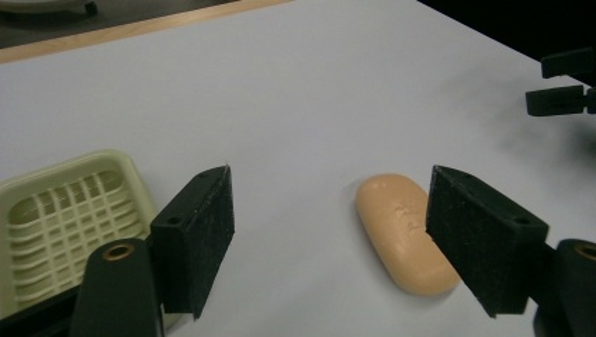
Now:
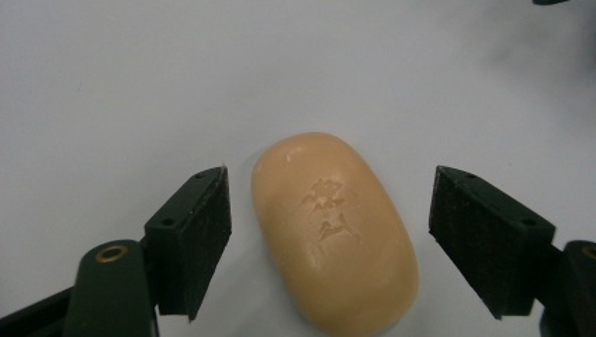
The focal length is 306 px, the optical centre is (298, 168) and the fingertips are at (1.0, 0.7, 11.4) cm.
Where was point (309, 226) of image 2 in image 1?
[401, 223]
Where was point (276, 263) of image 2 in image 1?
[376, 245]
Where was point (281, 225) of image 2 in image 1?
[382, 221]
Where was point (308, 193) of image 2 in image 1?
[398, 205]
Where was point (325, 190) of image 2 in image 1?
[408, 204]
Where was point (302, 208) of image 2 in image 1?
[395, 213]
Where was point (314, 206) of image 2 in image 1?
[402, 212]
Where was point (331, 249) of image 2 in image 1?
[414, 237]
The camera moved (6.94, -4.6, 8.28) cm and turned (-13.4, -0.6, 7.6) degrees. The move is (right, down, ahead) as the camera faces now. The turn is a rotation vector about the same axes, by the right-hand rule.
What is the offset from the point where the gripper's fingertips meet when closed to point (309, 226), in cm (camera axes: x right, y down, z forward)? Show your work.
In image 1: (401, 223)
Lens distortion: small
Without the rotation = (401, 223) rotated by (13.4, 0.6, -7.6) degrees = (405, 137)
Disparity in x = 405 - 309 = 96 px
Pixels from centre = 405 - 298 = 107 px
Depth = (focal length * move right - pixels from centre * move ahead) / disparity = (306 * 6.94 - 107 * 8.28) / 96 = (2123.64 - 885.96) / 96 = 1237.68 / 96 = 12.9 cm
Right of the camera = (x - centre x) * depth / focal length = (309 - 298) * 12.9 / 306 = 0.5 cm
Down from the camera = (y - centre y) * depth / focal length = (226 - 168) * 12.9 / 306 = 2.4 cm
From the fingertips = (right, down, depth) - fingertips = (0.5, 2.4, 12.9) - (1.0, 0.7, 11.4) = (-0.5, 1.7, 1.5) cm
Between the fingers? no
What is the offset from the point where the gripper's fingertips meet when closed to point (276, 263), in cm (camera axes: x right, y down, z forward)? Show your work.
In image 1: (376, 245)
Lens distortion: small
Without the rotation = (376, 245) rotated by (13.4, 0.6, -7.6) degrees = (382, 161)
Disparity in x = 382 - 276 = 106 px
Pixels from centre = 382 - 298 = 84 px
Depth = (focal length * move right - pixels from centre * move ahead) / disparity = (306 * 6.94 - 84 * 8.28) / 106 = (2123.64 - 695.52) / 106 = 1428.12 / 106 = 13.5 cm
Right of the camera = (x - centre x) * depth / focal length = (276 - 298) * 13.5 / 306 = -1.0 cm
Down from the camera = (y - centre y) * depth / focal length = (263 - 168) * 13.5 / 306 = 4.2 cm
From the fingertips = (right, down, depth) - fingertips = (-1.0, 4.2, 13.5) - (1.0, 0.7, 11.4) = (-2.0, 3.5, 2.1) cm
Between the fingers? no
